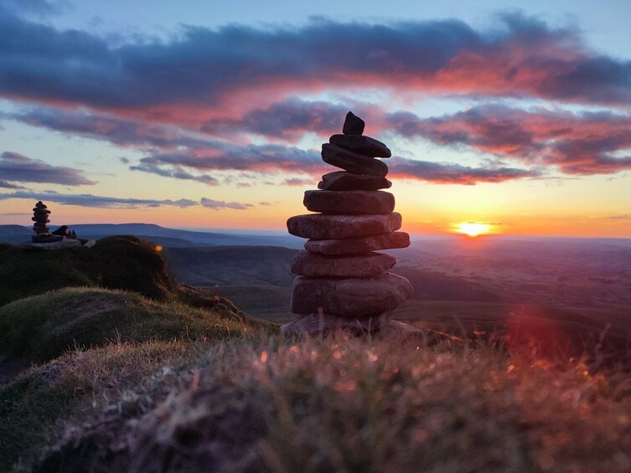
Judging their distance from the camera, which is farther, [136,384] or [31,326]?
[31,326]

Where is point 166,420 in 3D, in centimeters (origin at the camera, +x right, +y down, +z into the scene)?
(-129, 159, 380)

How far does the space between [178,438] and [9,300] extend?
1299 inches

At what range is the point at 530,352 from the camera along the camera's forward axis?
5845 mm

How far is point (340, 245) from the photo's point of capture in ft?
50.9

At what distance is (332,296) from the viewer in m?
15.4

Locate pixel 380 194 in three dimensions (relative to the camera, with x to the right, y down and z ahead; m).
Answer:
(2.41, -1.54, 16.14)

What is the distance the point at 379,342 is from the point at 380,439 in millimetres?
2659

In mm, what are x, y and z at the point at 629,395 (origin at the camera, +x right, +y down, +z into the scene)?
(3568, 1807, 4960)

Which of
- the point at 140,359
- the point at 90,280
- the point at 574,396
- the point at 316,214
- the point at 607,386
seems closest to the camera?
the point at 574,396

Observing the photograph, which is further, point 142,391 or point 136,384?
point 136,384

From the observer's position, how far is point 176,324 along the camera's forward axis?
18328mm

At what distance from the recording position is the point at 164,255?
126 ft

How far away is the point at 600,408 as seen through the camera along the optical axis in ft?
13.6

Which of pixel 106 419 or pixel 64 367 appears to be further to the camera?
pixel 64 367

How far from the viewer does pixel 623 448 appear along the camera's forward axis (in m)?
3.47

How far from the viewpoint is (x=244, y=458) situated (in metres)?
3.20

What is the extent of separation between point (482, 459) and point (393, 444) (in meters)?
0.62

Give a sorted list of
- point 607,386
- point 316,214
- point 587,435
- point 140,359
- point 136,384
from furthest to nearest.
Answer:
point 316,214 > point 140,359 > point 136,384 > point 607,386 > point 587,435

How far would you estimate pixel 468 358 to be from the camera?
207 inches

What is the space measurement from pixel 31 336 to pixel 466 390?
866 inches

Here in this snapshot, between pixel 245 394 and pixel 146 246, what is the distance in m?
37.0

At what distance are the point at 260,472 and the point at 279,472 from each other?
26 centimetres
